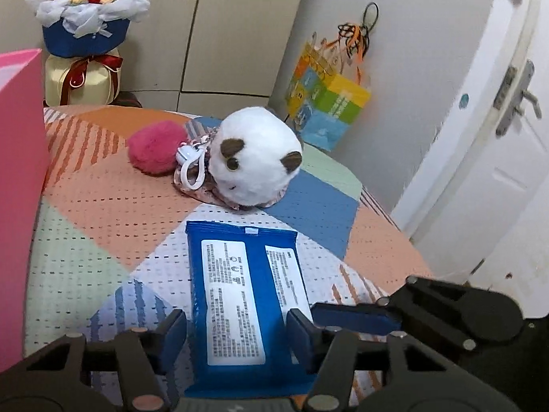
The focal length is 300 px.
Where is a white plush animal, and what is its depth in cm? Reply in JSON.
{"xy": [255, 151], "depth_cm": 19.5}
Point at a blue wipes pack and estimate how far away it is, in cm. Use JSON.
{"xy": [247, 282], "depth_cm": 17.9}
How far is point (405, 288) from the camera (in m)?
0.166
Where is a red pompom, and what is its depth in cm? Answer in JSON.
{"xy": [153, 145], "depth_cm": 24.5}
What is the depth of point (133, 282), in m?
0.182
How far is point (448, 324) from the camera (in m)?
0.126
